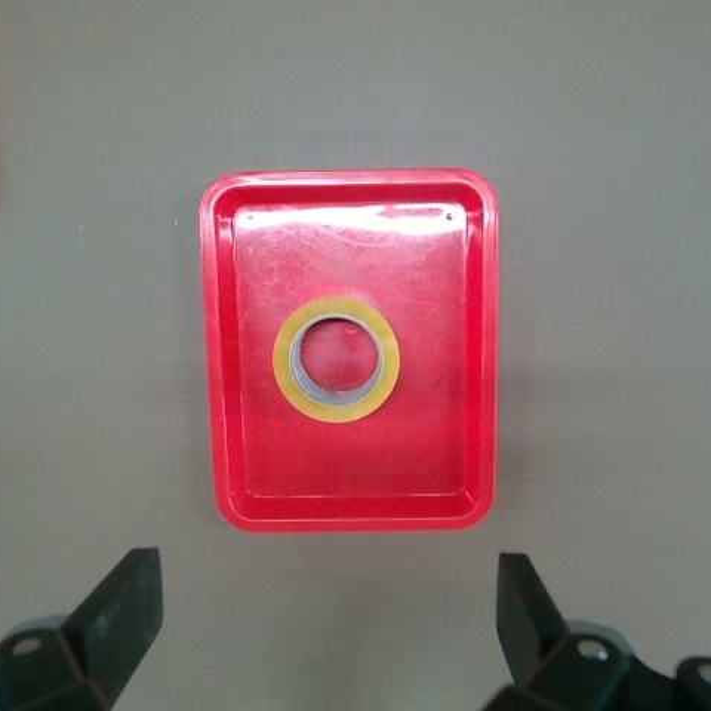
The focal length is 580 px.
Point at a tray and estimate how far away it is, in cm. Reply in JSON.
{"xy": [341, 461], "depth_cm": 56.3}
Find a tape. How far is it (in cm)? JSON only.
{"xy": [283, 360], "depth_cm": 50.0}
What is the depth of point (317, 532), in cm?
57.5
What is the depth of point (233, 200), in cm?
51.5
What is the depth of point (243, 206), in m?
0.527
